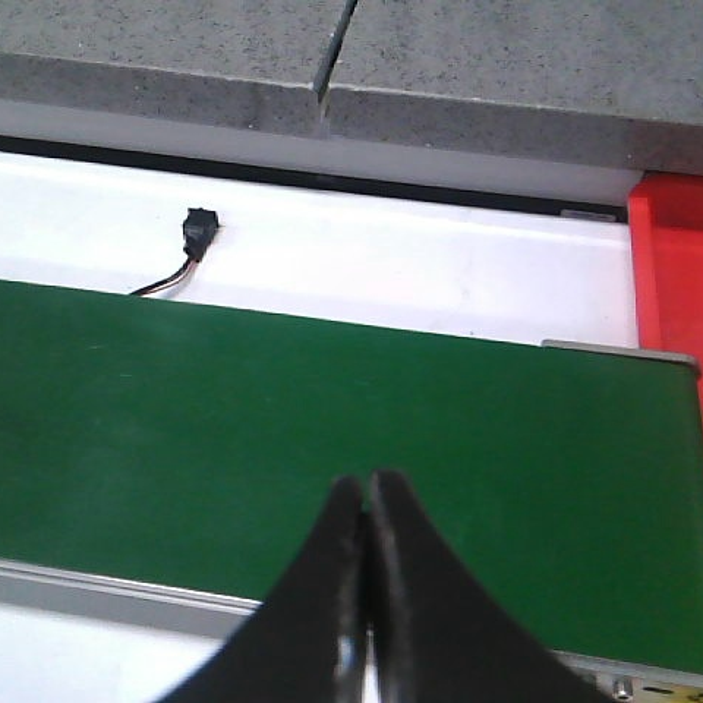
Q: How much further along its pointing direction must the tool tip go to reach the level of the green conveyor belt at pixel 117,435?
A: 20.4 centimetres
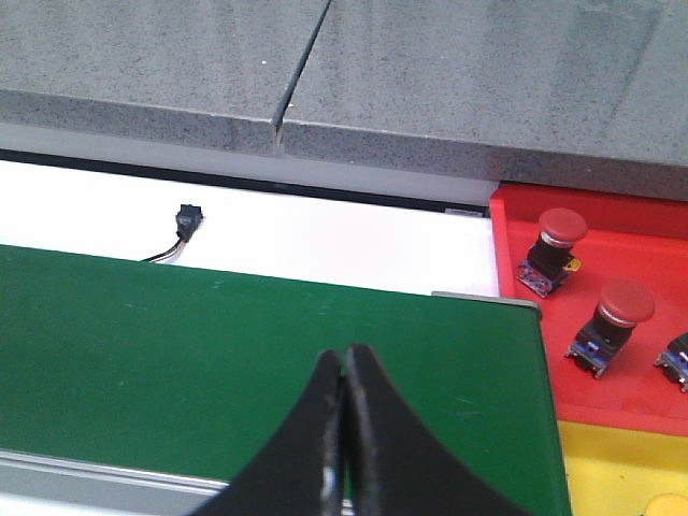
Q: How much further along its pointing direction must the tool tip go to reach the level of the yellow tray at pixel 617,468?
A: 19.5 centimetres
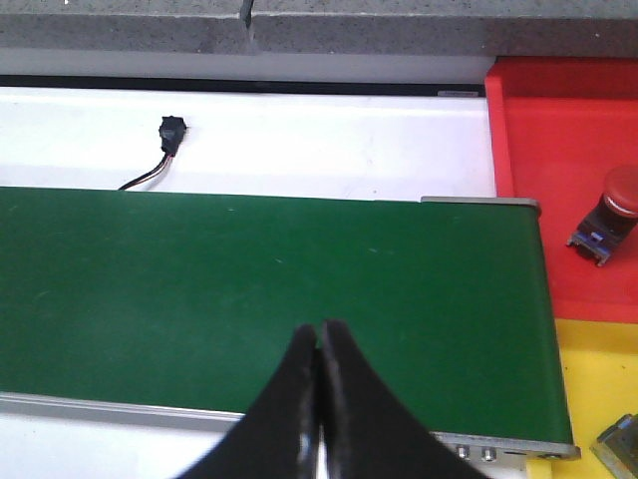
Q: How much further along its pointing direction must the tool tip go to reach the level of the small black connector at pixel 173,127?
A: 37.6 centimetres
